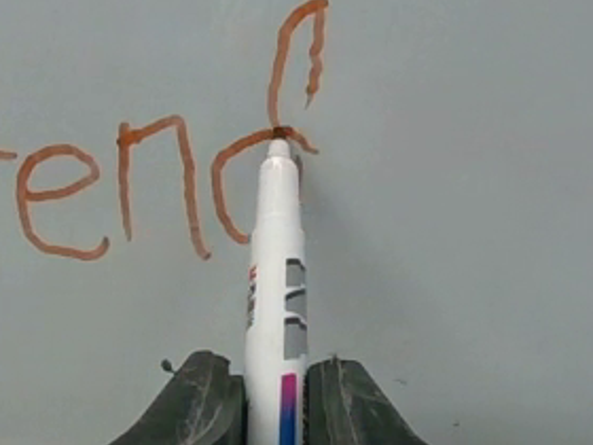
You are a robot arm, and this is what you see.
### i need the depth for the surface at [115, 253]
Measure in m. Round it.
0.23 metres

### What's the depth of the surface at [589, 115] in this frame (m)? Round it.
0.19 metres

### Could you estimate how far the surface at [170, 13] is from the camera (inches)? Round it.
8 inches

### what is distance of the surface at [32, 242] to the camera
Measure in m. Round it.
0.23 metres

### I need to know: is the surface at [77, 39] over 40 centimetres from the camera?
no

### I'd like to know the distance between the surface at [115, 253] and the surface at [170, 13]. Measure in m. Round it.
0.06 metres

